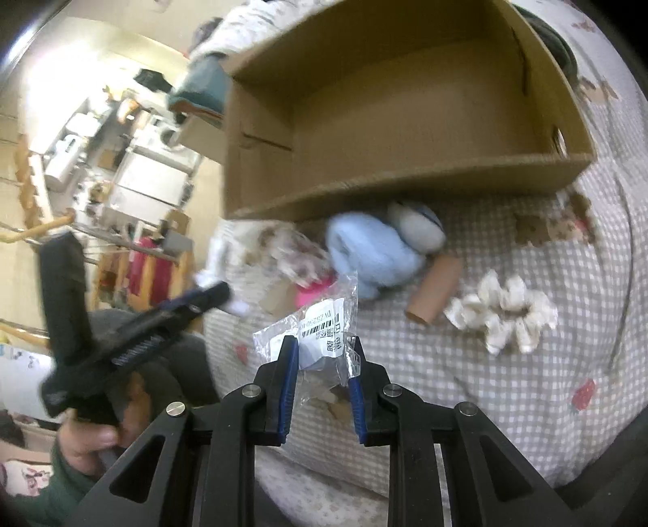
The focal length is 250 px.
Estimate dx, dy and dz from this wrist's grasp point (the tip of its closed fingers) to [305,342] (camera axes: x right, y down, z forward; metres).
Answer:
(-0.009, -0.006, -0.007)

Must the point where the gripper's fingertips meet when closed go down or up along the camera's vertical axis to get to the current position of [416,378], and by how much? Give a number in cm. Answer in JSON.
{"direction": "down", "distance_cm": 2.6}

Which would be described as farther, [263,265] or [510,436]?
[263,265]

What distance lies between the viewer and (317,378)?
118mm

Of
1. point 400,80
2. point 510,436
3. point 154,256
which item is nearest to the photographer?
point 510,436

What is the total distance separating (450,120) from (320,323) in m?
0.21

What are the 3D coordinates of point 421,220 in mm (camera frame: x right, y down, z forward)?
(58, -35, 134)

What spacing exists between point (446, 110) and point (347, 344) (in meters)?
0.22

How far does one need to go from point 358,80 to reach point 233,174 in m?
0.18

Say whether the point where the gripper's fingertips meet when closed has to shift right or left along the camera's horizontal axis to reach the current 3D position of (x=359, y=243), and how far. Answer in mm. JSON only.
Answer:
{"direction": "right", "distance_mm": 20}

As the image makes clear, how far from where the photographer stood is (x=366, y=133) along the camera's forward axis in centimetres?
22.1

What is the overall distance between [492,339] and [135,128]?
333.5 cm

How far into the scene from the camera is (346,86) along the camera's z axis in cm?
22.5

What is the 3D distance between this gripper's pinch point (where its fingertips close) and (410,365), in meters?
0.06

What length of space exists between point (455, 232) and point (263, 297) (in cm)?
19.5

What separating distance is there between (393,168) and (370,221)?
9.6 cm

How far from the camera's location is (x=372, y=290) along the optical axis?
159mm

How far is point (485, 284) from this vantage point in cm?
10.7

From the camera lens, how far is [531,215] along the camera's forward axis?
12.8 cm

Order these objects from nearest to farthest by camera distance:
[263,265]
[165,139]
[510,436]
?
[510,436]
[263,265]
[165,139]

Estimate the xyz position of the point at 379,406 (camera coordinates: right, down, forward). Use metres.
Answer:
(0.019, 0.041, 0.073)

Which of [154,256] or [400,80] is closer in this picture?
[400,80]

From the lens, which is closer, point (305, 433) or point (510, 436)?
point (510, 436)

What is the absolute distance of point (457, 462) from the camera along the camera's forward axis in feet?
0.16

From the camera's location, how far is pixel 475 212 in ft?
0.52

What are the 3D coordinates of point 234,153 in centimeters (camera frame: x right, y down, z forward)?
(-9.0, -13.2, 22.1)

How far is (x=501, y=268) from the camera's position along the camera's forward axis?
0.435 ft
